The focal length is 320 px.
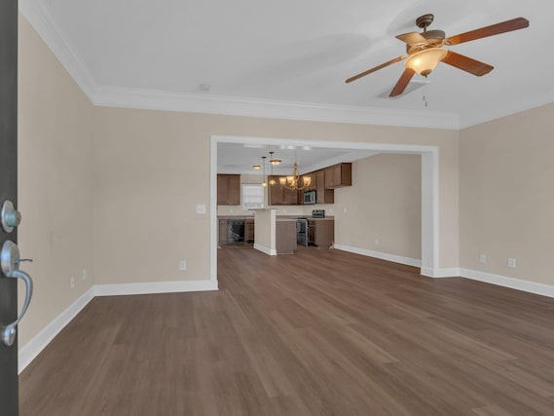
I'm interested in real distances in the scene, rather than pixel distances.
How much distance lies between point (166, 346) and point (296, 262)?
13.7 feet

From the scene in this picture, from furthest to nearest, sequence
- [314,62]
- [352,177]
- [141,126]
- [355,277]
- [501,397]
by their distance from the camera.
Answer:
[352,177], [355,277], [141,126], [314,62], [501,397]

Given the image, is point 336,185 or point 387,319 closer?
point 387,319

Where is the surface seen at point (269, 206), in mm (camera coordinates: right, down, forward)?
(-269, -63, 10583)

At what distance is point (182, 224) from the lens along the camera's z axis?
408 centimetres

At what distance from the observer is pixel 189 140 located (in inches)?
162

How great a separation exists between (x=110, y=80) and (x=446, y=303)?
4468 mm

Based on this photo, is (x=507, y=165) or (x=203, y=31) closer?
(x=203, y=31)

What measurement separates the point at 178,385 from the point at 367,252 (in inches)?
245

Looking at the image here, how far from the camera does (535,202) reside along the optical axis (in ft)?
13.7

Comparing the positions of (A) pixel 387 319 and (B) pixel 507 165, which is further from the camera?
(B) pixel 507 165

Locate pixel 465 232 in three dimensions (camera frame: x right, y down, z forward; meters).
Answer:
(2.88, 0.37, 5.07)

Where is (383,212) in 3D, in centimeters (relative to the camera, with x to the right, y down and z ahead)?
(226, 10, 703)

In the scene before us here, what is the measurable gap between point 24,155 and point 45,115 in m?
0.50

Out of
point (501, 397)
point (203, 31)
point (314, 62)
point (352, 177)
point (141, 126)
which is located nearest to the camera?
point (501, 397)

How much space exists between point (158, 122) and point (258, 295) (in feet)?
8.16

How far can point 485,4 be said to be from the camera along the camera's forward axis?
239 cm

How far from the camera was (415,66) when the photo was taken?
247 cm

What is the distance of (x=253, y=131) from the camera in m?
4.35

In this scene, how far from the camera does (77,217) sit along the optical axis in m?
3.18

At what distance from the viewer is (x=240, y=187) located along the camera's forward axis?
10.5 metres

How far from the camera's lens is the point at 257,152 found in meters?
7.53

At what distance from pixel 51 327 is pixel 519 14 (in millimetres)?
4341
